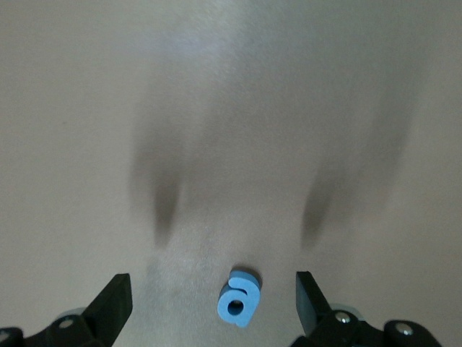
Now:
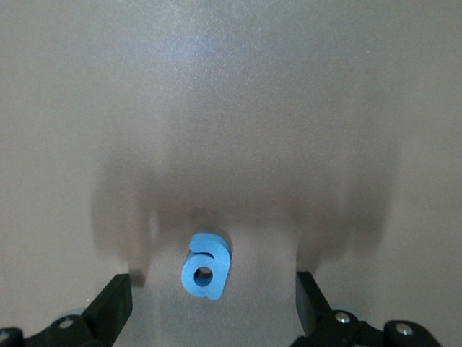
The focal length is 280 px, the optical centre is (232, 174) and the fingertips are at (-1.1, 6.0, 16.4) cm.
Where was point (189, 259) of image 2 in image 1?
[226, 292]
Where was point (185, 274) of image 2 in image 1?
[221, 303]
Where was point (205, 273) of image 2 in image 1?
[237, 304]
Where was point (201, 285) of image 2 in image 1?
[232, 314]
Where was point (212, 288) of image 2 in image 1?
[241, 317]
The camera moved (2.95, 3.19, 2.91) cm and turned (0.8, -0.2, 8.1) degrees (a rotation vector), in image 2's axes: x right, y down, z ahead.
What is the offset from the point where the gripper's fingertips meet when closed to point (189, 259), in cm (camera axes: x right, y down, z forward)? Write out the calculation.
In image 1: (226, 292)
Lens distortion: small
Corrected for the turn = (226, 292) rotated by (-0.8, 0.2, -8.1) degrees = (244, 296)
Disparity in x = 244 - 189 = 55 px
Pixels from centre = 244 - 232 = 12 px
Depth = (focal length × move right - pixels from centre × move ahead) / disparity = (280 × 2.95 - 12 × 2.91) / 55 = (826 - 34.92) / 55 = 791.08 / 55 = 14.4 cm
Right of the camera = (x - centre x) × depth / focal length = (189 - 232) × 14.4 / 280 = -2.2 cm
Down from the camera = (y - centre y) × depth / focal length = (259 - 174) × 14.4 / 280 = 4.4 cm
Offset = (right, down, depth) - fingertips = (-2.2, 4.4, 14.4) - (-1.1, 6.0, 16.4) = (-1.1, -1.6, -2.0) cm
If I closed now, would that point be between the fingertips? no
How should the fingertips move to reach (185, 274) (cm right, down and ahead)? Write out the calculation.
In image 1: (221, 303)
Lens distortion: small
Corrected for the turn = (221, 303) rotated by (-0.8, 0.2, -8.1) degrees = (241, 308)
Disparity in x = 241 - 185 = 56 px
Pixels from centre = 241 - 232 = 9 px
Depth = (focal length × move right - pixels from centre × move ahead) / disparity = (280 × 2.95 - 9 × 2.91) / 56 = (826 - 26.19) / 56 = 799.81 / 56 = 14.3 cm
Right of the camera = (x - centre x) × depth / focal length = (185 - 232) × 14.3 / 280 = -2.4 cm
Down from the camera = (y - centre y) × depth / focal length = (274 - 174) × 14.3 / 280 = 5.1 cm
Offset = (right, down, depth) - fingertips = (-2.4, 5.1, 14.3) - (-1.1, 6.0, 16.4) = (-1.3, -0.9, -2.1) cm
If I closed now, would that point be between the fingertips? maybe
